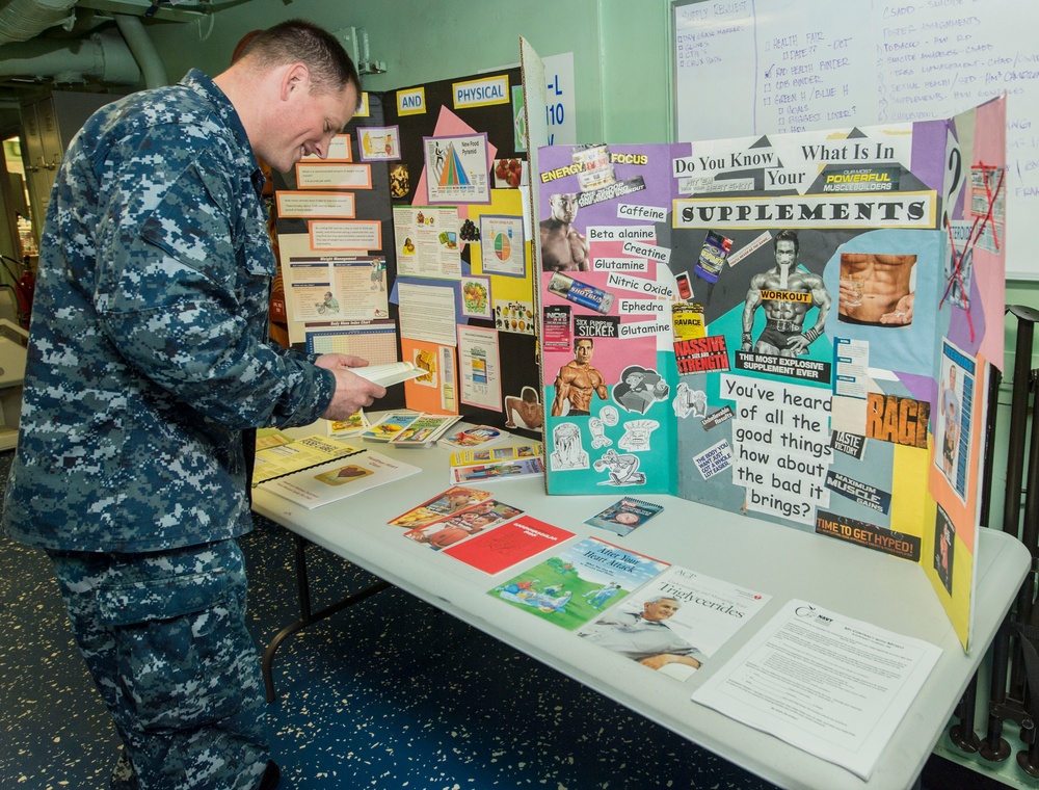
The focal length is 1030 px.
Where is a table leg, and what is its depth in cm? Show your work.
Location: (308, 612)
Edges: (264, 687), (380, 581)
Span in pixels = √((380 − 264)² + (687 − 581)²) = 157 px
Physical span ≈ 29.3 cm
Distance = focal length × physical span ÷ span in pixels = 1030 × 29.3 ÷ 157 = 192.2 cm
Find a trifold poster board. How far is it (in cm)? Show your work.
Location: (782, 327)
Edges: (541, 269), (986, 377)
Span in pixels = √((986 − 541)² + (377 − 269)²) = 458 px
Physical span ≈ 62.8 cm
Distance = focal length × physical span ÷ span in pixels = 1030 × 62.8 ÷ 458 = 141.2 cm
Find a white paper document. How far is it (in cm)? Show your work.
Location: (823, 683)
Edges: (707, 681), (918, 687)
Span in pixels = √((918 − 707)² + (687 − 681)²) = 211 px
Physical span ≈ 23.3 cm
Distance = focal length × physical span ÷ span in pixels = 1030 × 23.3 ÷ 211 = 113.7 cm
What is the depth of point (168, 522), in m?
1.308
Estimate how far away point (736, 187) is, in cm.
144.5
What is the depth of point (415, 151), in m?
2.045
